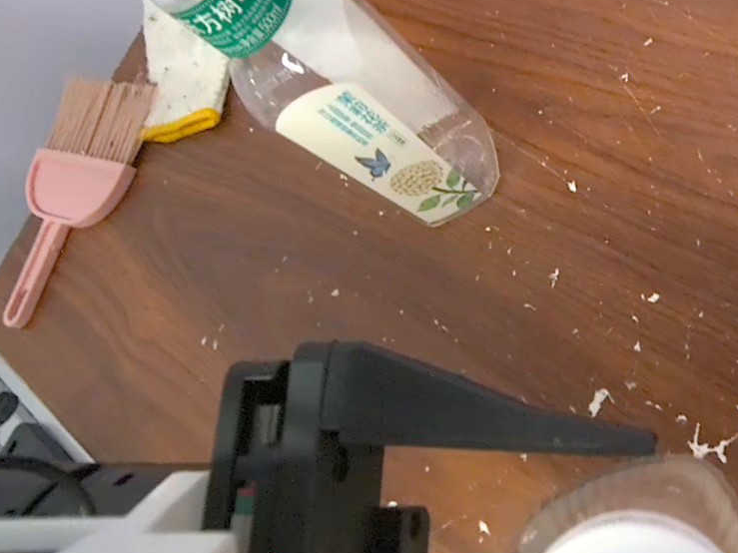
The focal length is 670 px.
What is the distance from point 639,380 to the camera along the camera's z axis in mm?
307

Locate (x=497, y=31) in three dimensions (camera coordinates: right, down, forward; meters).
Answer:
(0.083, -0.148, 0.429)

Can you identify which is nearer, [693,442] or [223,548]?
[223,548]

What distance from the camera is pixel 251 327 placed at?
0.478 m

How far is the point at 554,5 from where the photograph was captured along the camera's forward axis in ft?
1.339

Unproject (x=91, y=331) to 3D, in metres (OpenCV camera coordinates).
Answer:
(-0.181, 0.036, 0.571)

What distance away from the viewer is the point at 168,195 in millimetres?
571

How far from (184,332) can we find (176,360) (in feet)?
0.058

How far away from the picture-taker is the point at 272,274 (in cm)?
48.2

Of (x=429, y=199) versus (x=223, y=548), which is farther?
(x=429, y=199)

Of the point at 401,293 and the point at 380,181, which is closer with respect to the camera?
the point at 380,181

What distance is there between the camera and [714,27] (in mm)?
335

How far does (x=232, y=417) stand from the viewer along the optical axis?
182mm

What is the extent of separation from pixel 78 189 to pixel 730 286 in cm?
50.3

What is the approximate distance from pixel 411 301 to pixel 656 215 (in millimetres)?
152

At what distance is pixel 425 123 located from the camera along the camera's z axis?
0.345m

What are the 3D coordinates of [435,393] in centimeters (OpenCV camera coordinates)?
(1.8, 2.7, 17.0)

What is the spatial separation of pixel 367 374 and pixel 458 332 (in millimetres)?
213

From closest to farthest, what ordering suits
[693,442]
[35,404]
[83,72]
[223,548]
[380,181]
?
[223,548], [693,442], [380,181], [35,404], [83,72]

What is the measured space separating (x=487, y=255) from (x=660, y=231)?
10.2cm

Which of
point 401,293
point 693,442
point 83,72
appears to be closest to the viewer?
point 693,442

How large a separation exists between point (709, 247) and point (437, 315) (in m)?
0.158

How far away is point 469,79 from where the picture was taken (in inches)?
16.97
